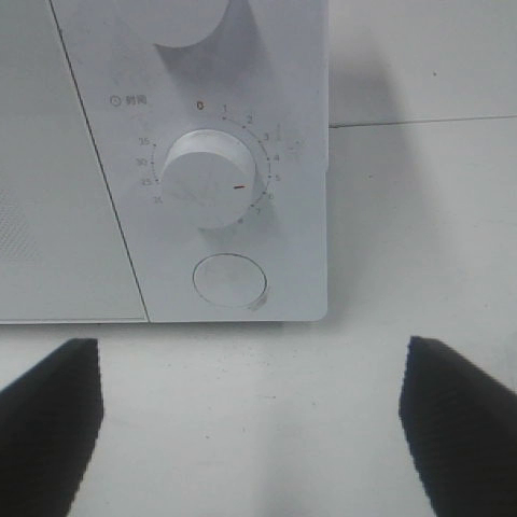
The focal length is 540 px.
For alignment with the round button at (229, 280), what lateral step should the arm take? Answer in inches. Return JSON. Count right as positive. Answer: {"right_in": -0.3}
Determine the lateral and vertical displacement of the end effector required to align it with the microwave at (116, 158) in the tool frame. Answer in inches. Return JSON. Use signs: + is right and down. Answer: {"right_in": -2.1, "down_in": -0.9}
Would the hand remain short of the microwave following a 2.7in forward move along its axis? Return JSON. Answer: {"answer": true}
